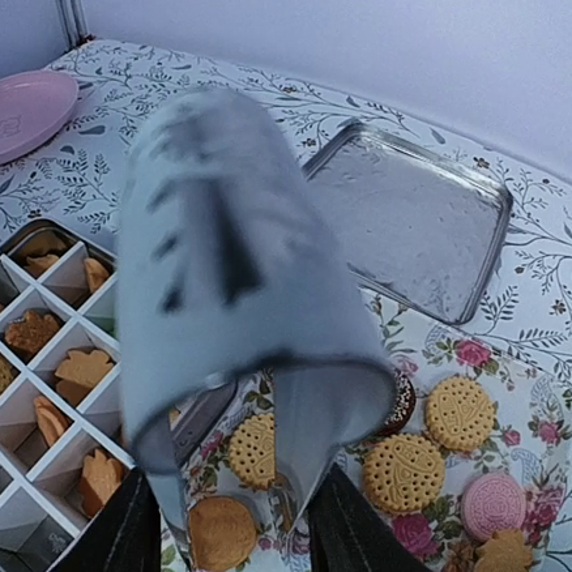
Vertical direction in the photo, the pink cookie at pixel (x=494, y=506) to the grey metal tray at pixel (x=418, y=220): up.
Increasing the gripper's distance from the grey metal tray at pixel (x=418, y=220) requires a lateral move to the left.
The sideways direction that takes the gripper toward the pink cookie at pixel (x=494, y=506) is right.
